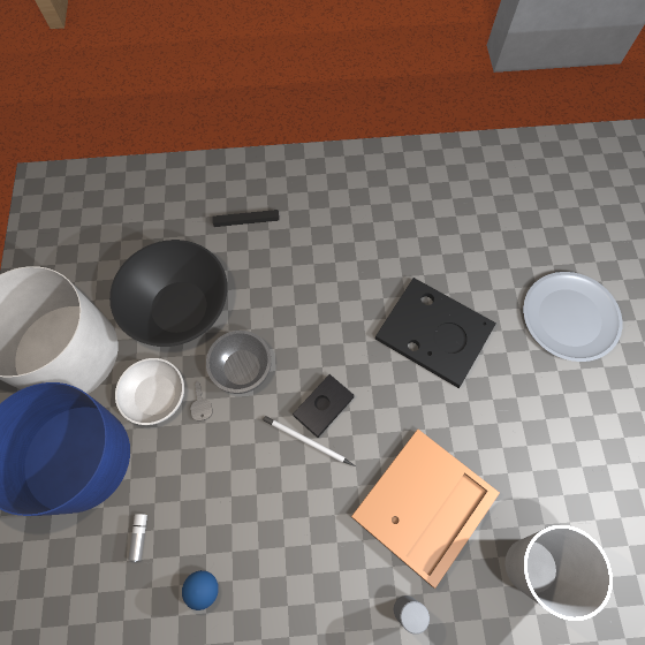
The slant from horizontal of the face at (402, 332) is 0 degrees.
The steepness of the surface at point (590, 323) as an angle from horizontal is 0 degrees.
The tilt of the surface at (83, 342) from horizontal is 90 degrees.
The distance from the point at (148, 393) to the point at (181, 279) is 16.5 cm.
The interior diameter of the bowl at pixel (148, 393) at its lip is 8.1 cm.
